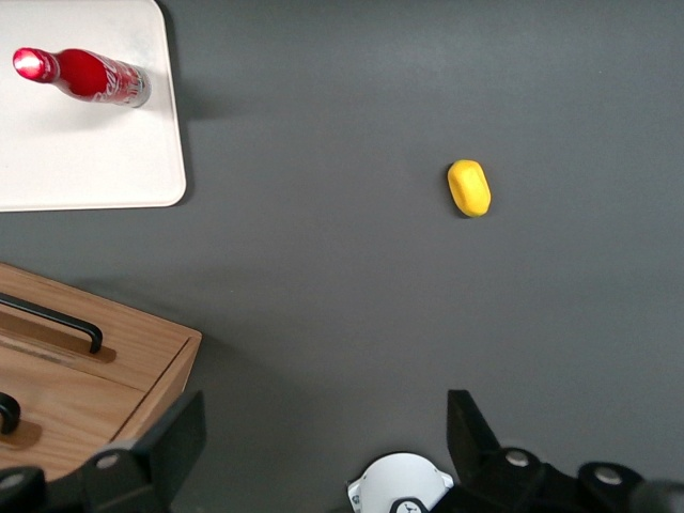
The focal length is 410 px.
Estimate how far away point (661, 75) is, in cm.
56.3
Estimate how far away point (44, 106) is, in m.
0.538
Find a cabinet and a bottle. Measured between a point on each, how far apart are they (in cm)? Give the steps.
Cabinet: pixel (86, 385), depth ≈ 45.0 cm
Bottle: pixel (81, 74), depth ≈ 40.8 cm
Difference across the image ≈ 32.6 cm
Depth difference = 45.0 - 40.8 = 4.2 cm
Straight-line distance = √(difference across the image² + depth difference²) = √(32.6² + 4.2²) = 32.9 cm
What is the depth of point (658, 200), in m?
0.615
